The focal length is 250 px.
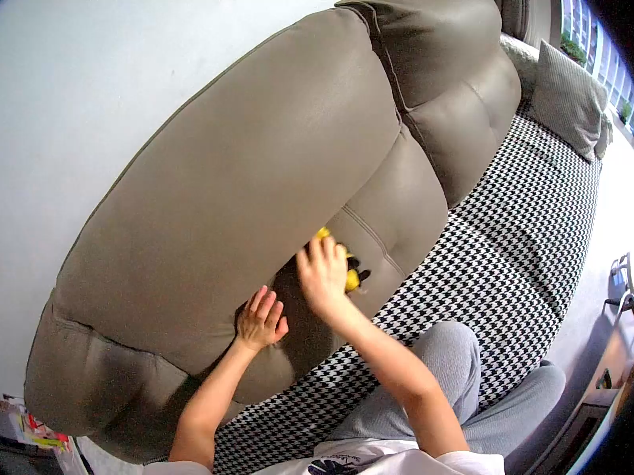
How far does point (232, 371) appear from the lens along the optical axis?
41.7 centimetres

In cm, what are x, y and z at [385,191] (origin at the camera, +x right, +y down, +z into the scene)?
(13.6, -8.9, 46.1)

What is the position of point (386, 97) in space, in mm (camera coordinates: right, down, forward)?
(130, -247, 372)

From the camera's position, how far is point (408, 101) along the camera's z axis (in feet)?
1.588

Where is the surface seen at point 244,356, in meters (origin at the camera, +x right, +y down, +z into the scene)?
(-0.142, 0.244, 0.437)

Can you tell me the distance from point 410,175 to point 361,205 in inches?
5.81

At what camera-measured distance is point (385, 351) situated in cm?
34.0

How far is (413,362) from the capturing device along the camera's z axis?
340 millimetres

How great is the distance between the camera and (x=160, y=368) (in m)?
0.451

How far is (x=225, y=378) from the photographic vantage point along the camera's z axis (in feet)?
1.328

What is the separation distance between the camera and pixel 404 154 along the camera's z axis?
0.481m

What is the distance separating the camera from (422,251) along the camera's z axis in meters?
0.554

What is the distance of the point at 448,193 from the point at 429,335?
1.265 feet

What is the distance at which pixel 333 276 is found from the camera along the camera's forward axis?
39.2 centimetres
